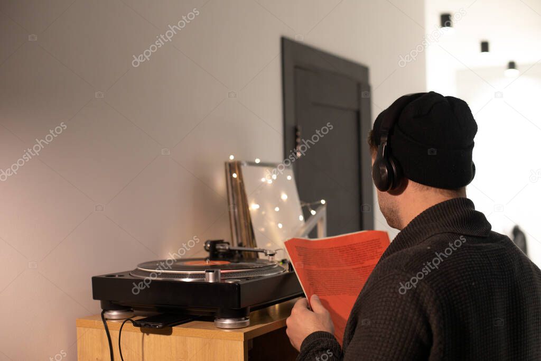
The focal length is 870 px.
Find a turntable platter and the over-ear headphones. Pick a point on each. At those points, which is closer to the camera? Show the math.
Turntable platter: at (203, 265), depth: about 200.7 cm
Over-ear headphones: at (384, 153), depth: about 160.0 cm
Comparison: 160.0 < 200.7
Closer: over-ear headphones
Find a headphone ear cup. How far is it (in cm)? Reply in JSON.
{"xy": [395, 173], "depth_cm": 158.5}
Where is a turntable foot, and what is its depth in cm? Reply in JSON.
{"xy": [232, 322], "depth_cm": 183.4}
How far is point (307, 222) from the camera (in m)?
2.699
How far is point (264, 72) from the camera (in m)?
2.899
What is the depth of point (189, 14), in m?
2.556
